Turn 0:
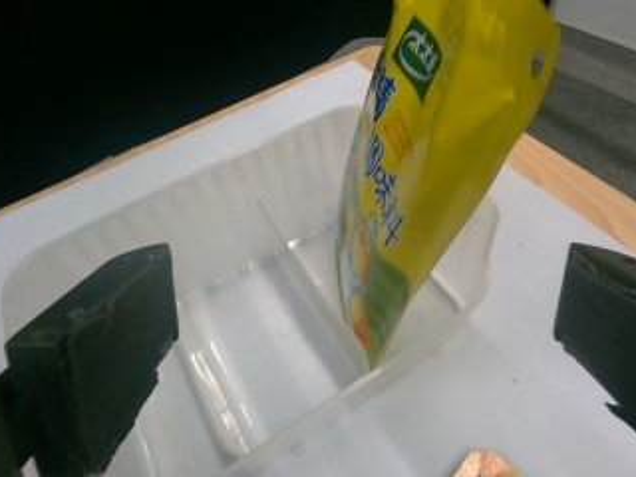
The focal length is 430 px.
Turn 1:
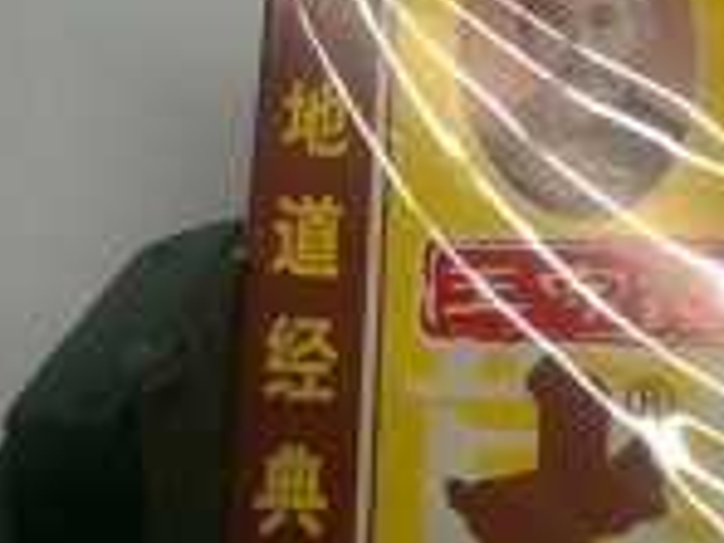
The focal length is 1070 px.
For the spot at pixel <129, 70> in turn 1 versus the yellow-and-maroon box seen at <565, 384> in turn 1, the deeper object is the spot at pixel <129, 70> in turn 1.
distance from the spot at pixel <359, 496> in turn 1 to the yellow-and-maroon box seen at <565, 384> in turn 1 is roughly 19 mm
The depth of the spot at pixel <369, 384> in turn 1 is 88 mm.
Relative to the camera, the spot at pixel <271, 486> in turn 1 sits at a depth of 87 mm.
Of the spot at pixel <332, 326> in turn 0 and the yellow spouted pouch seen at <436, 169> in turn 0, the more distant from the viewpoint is the spot at pixel <332, 326> in turn 0.
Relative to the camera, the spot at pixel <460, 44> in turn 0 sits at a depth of 134 mm.
